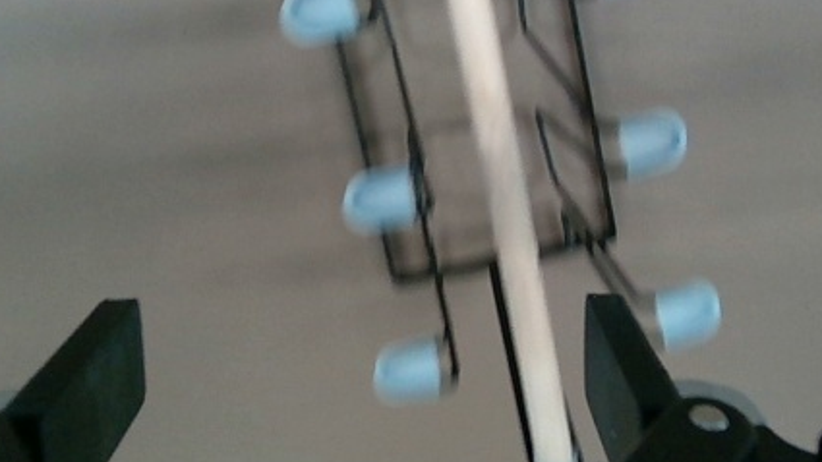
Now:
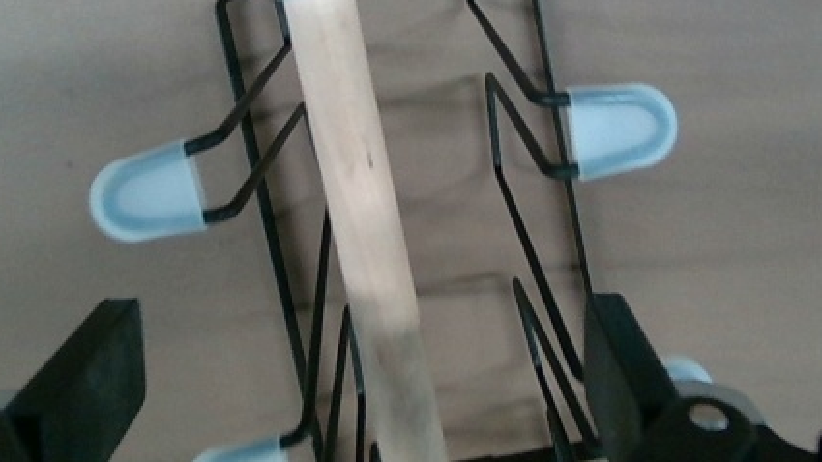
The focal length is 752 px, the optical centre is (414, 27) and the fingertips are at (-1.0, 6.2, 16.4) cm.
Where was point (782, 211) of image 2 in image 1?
[742, 56]
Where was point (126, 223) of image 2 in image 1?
[306, 25]
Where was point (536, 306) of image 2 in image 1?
[564, 122]
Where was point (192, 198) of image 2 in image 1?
[347, 11]
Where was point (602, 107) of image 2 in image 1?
out of view
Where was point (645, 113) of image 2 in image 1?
out of view
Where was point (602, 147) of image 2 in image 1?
out of view
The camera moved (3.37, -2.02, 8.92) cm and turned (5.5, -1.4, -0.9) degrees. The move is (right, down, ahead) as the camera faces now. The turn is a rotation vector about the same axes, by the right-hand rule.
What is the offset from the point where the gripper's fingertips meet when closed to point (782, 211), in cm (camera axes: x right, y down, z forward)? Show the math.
In image 1: (742, 56)
Lens distortion: small
Without the rotation = (742, 56) rotated by (-5.5, 1.4, 0.9) degrees = (766, 135)
Disparity in y = 135 - 211 = -76 px
Pixels from centre = 135 - 27 = 108 px
Depth = (focal length * move down - pixels from centre * move ahead) / disparity = (752 * (-2.02) - 108 * 8.92) / (-76) = (-1519.04 - 963.36) / (-76) = -2482.4 / (-76) = 32.7 cm
Right of the camera ≈ 16.1 cm
Down from the camera ≈ 8.1 cm
From the fingertips = (right, down, depth) - fingertips = (16.1, 8.1, 32.7) - (-1.0, 6.2, 16.4) = (17.1, 1.9, 16.3) cm
Would closing now pinch that exact spot? no
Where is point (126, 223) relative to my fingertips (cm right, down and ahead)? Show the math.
In image 1: (306, 25)
Lens distortion: small
Without the rotation = (306, 25) rotated by (-5.5, 1.4, 0.9) degrees = (324, 96)
Disparity in x = 324 - 126 = 198 px
Pixels from centre = 324 - 414 = -90 px
Depth = (focal length * move right - pixels from centre * move ahead) / disparity = (752 * 3.37 - (-90) * 8.92) / 198 = (2534.24 - (-802.8)) / 198 = 3337.04 / 198 = 16.9 cm
Right of the camera = (x - centre x) * depth / focal length = (126 - 414) * 16.9 / 752 = -6.5 cm
Down from the camera = (y - centre y) * depth / focal length = (223 - 27) * 16.9 / 752 = 4.4 cm
From the fingertips = (right, down, depth) - fingertips = (-6.5, 4.4, 16.9) - (-1.0, 6.2, 16.4) = (-5.5, -1.8, 0.5) cm
Would closing now pinch that exact spot? no
